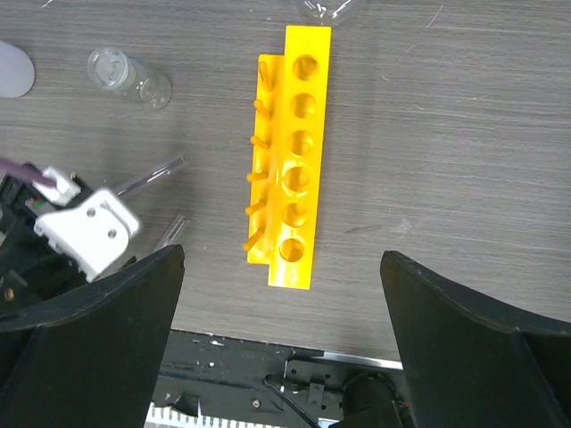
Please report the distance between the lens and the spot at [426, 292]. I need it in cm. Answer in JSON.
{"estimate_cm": 10.0}
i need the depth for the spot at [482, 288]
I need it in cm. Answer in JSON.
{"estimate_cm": 39.2}
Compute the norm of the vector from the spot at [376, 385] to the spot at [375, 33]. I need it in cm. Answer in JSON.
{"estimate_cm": 38.3}
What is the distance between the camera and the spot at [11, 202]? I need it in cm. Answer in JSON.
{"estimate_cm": 27.1}
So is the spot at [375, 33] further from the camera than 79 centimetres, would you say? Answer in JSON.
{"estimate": false}
